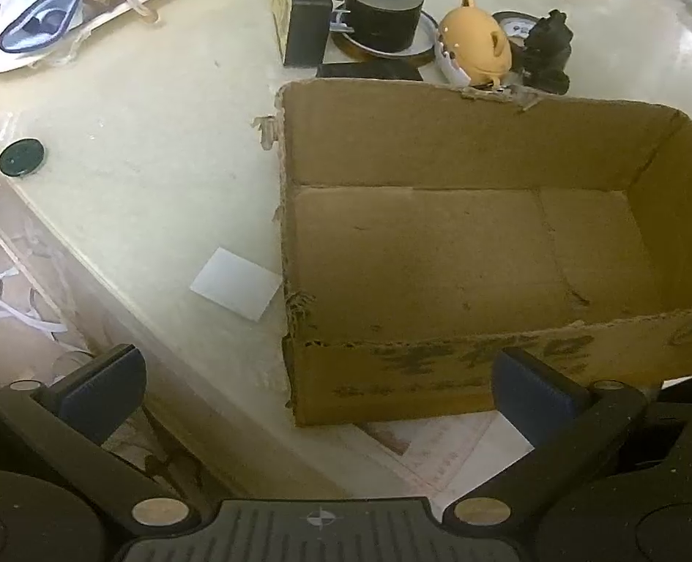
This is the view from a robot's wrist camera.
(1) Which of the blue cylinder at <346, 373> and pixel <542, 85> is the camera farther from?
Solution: No blue cylinder visible.
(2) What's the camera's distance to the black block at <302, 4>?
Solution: Roughly 0.311 m.
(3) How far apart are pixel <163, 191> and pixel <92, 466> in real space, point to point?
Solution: Roughly 0.238 m.
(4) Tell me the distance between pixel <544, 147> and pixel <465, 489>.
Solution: Roughly 0.185 m.
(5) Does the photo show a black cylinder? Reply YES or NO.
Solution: YES.
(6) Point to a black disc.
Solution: <23, 156>
